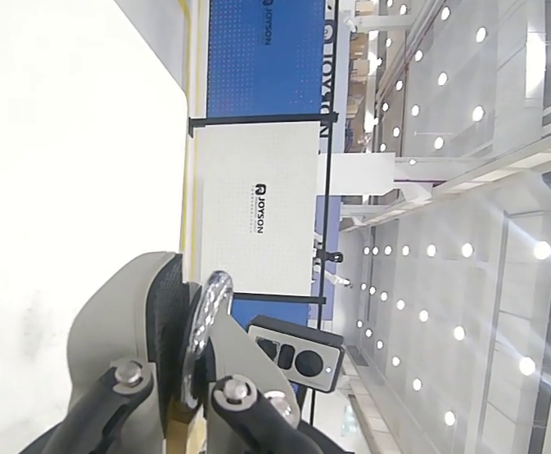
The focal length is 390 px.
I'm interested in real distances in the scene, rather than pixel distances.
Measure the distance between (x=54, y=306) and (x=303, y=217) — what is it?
2930 mm

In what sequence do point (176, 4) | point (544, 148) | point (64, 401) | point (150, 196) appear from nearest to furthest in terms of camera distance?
point (64, 401)
point (150, 196)
point (176, 4)
point (544, 148)

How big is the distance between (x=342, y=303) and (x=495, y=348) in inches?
101.70

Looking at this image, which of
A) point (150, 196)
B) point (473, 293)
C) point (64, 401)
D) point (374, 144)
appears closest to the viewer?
point (64, 401)

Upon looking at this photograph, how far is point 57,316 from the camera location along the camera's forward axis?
0.341 metres

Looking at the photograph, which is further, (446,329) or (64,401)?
(446,329)

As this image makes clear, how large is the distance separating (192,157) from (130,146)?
292.8 centimetres

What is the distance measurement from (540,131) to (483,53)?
1.412 meters

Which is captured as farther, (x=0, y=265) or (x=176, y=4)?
(x=176, y=4)

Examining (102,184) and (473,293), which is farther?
(473,293)

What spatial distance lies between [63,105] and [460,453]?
665.9 cm

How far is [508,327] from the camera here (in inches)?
206.08

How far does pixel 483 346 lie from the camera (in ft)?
18.013

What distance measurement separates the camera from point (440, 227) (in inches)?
257.06

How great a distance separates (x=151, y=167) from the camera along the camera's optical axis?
0.585 m

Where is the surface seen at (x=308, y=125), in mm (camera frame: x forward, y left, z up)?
(3279, -235, 767)

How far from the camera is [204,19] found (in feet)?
10.821

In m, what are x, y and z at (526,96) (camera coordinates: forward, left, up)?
(5.173, -2.784, 1.444)

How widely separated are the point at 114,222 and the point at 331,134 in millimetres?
2944

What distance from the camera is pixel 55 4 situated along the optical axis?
1.088 feet

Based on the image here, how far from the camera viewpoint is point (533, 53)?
5.177 metres

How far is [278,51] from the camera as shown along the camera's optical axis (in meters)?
3.274

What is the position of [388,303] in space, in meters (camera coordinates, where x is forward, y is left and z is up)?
(7.260, -1.966, -1.346)
